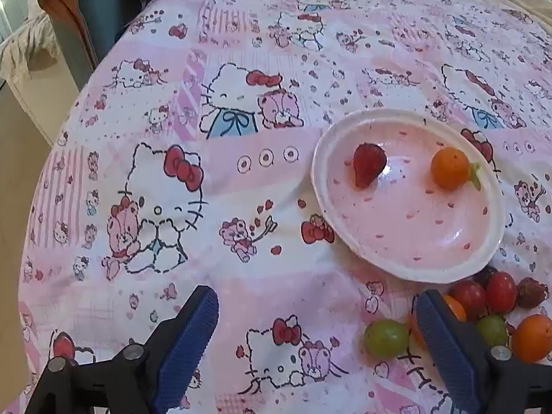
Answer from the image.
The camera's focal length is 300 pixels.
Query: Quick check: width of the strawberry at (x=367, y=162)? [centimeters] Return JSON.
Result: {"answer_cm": 3.2}
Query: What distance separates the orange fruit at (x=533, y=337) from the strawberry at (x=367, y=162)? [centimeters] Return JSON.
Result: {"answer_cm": 22.0}
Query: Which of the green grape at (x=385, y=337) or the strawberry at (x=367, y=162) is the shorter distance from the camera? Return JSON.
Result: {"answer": "green grape"}
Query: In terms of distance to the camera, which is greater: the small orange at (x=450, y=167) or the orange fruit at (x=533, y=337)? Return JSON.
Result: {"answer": "small orange"}
